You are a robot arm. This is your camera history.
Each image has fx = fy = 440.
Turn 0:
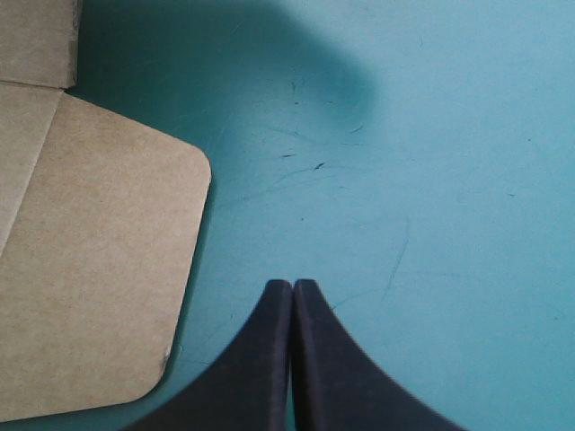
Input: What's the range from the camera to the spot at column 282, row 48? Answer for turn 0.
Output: 27.1 centimeters, roughly.
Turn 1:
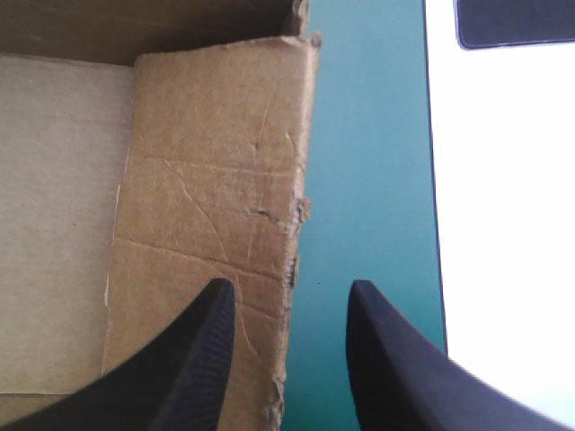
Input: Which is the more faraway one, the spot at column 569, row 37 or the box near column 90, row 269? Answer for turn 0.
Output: The spot at column 569, row 37 is more distant.
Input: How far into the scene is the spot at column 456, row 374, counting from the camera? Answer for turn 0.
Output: About 20.0 centimeters.
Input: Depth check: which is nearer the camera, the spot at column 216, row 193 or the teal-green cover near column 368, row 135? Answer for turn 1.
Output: The spot at column 216, row 193 is closest.
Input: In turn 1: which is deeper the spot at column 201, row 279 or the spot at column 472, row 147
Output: I'd go with the spot at column 472, row 147.
